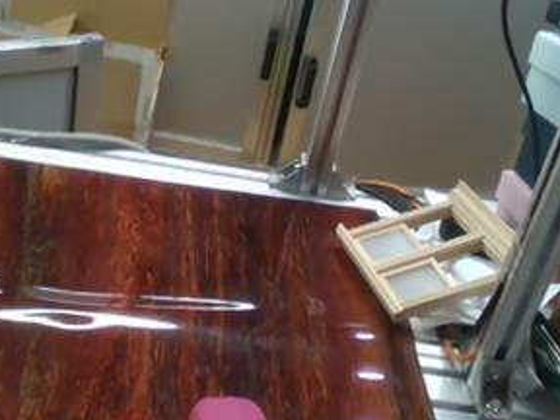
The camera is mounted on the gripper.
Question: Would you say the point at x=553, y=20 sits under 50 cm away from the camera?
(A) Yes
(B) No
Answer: B

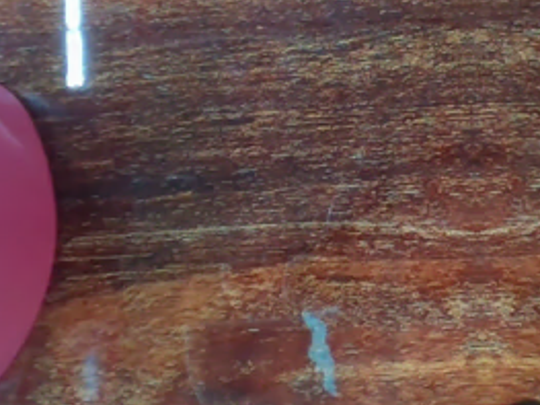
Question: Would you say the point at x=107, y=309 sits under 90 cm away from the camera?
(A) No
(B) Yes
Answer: B

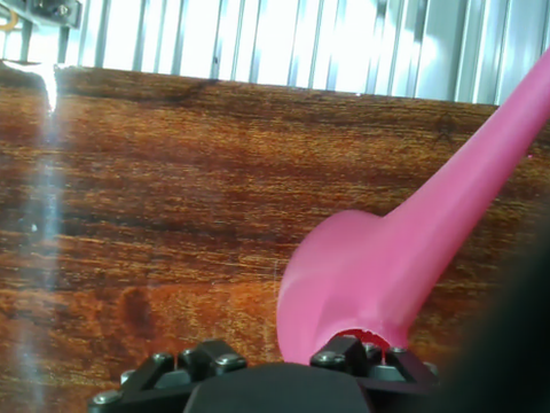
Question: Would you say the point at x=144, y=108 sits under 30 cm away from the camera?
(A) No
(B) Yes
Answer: A

